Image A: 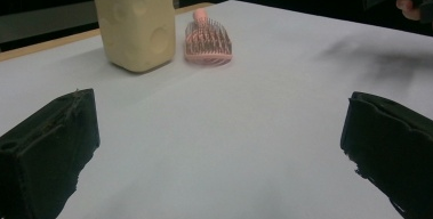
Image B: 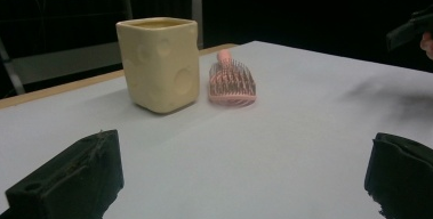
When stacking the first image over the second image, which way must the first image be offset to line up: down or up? down
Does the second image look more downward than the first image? no
